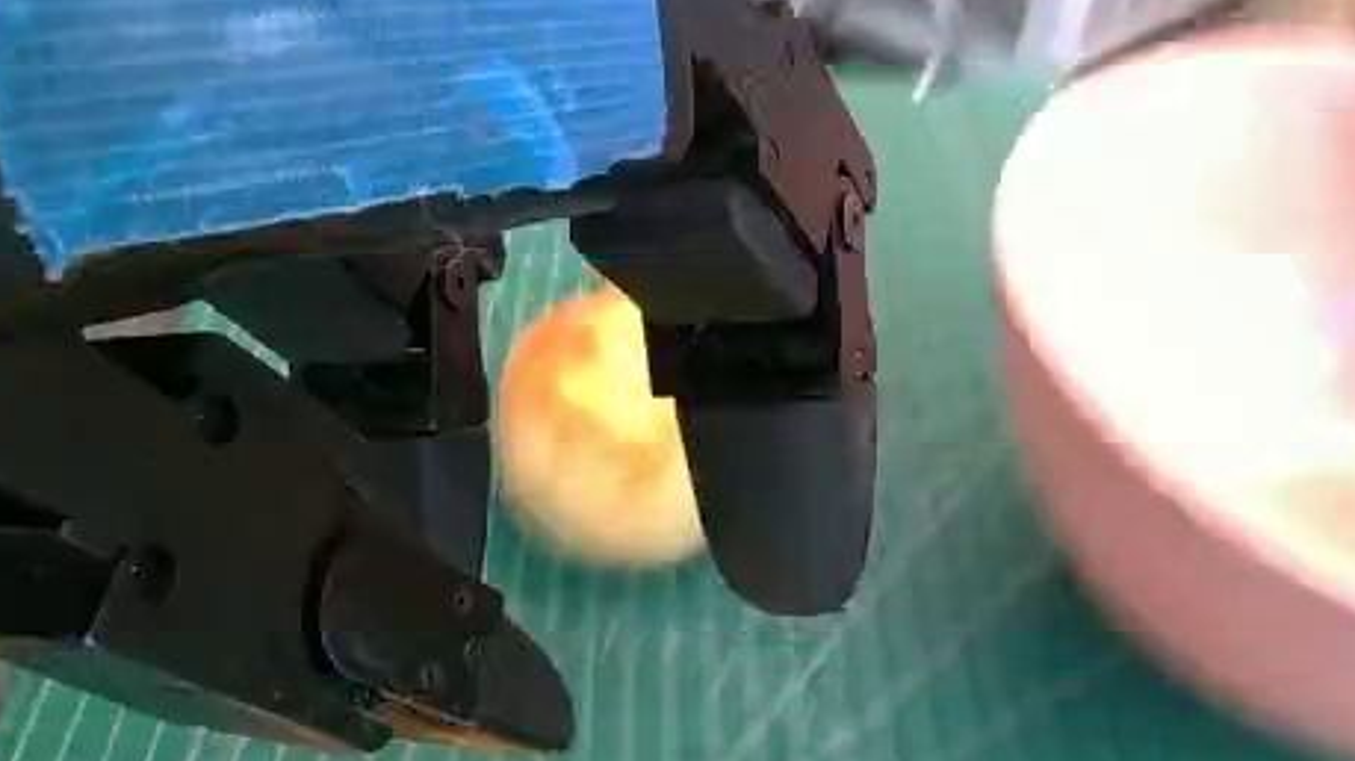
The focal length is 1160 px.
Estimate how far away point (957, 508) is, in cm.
31.1
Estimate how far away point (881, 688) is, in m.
0.27
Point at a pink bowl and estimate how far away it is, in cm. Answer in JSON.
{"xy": [1309, 275], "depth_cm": 32.0}
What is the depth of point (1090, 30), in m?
1.52
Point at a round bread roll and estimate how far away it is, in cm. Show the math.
Position in the image: (594, 473)
Opposite edges: (557, 304), (614, 563)
Size in pixels = √((614 - 557)² + (563 - 304)²) = 265 px
True size ≈ 6.8 cm
Depth = focal length · true size / size in pixels = 1160 · 6.8 / 265 = 29.8 cm
